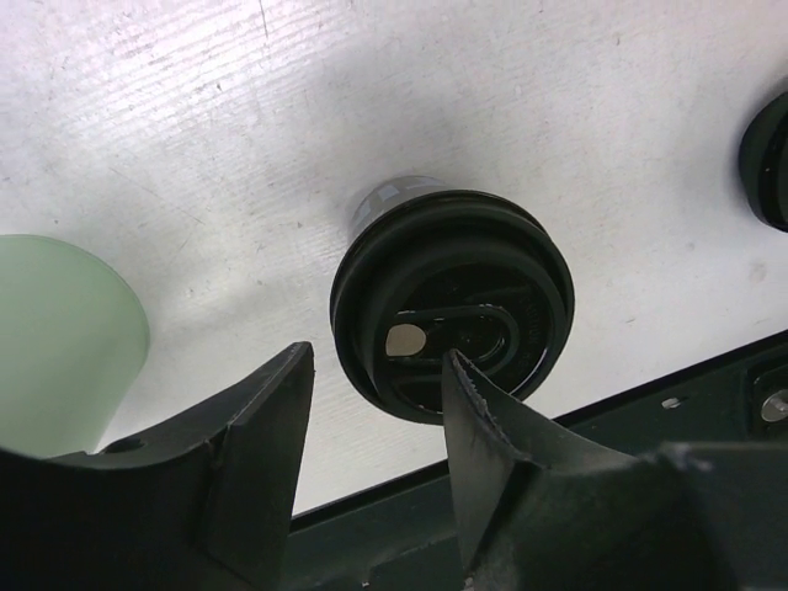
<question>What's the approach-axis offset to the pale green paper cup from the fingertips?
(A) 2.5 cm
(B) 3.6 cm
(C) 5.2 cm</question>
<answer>B</answer>
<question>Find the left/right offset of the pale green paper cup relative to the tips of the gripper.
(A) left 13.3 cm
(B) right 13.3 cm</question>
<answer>A</answer>
